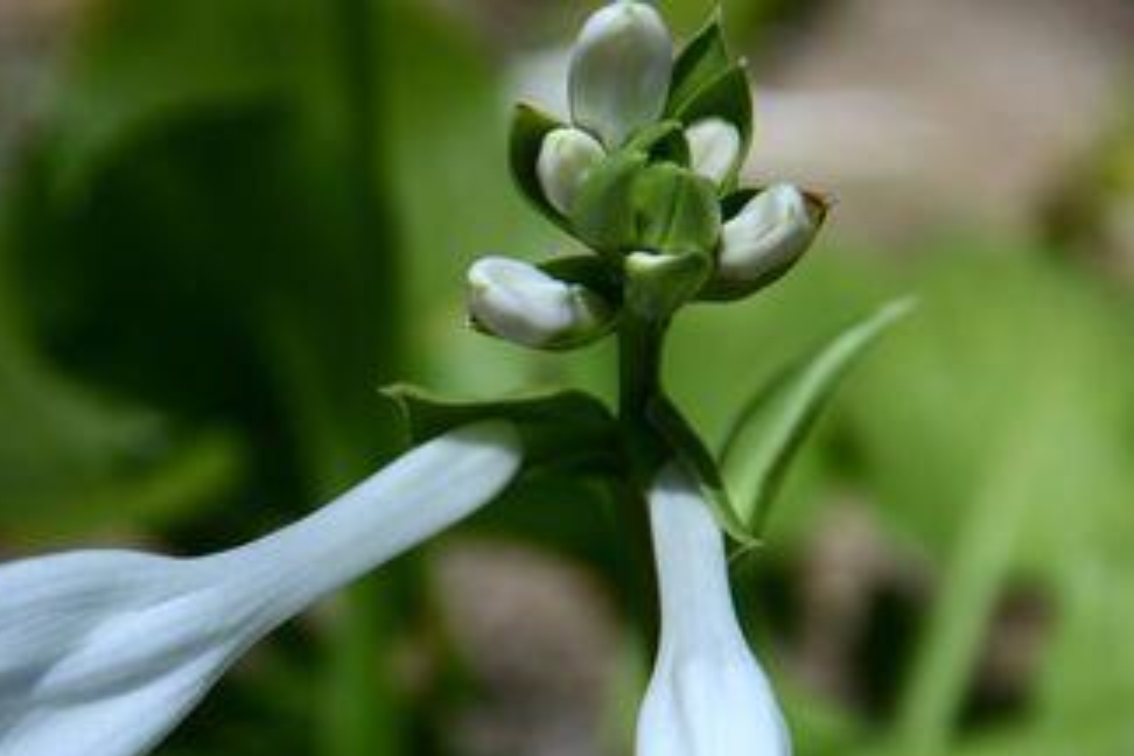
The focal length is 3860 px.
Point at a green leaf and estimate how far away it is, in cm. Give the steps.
Pixel: (792, 414)
Endpoints: (733, 498), (894, 302)
Apparent span = √((894 − 733)² + (498 − 302)²) = 254 px
Real span ≈ 1.8 cm
Depth = focal length × real span / apparent span = 3860 × 1.8 / 254 = 27.4 cm
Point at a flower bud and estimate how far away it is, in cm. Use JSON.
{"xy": [526, 302], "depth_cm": 25.3}
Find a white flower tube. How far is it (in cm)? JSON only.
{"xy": [705, 708], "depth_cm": 24.4}
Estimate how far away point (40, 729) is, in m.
0.245
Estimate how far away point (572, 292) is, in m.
0.256
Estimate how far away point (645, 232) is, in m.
0.257
